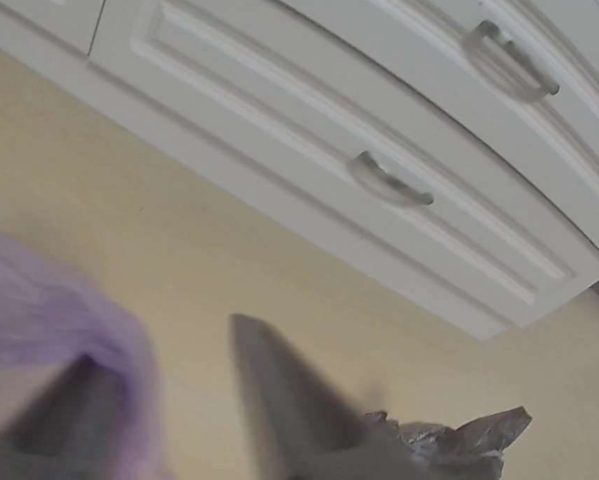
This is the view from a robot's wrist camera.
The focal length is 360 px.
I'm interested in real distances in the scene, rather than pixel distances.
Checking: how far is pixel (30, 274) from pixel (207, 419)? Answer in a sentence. Between pixel (30, 274) and pixel (207, 419), the distance is 221 mm.
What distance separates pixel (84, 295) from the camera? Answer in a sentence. The distance between the camera and pixel (84, 295) comes out to 323 mm.
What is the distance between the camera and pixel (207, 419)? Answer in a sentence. The depth of pixel (207, 419) is 347 mm.
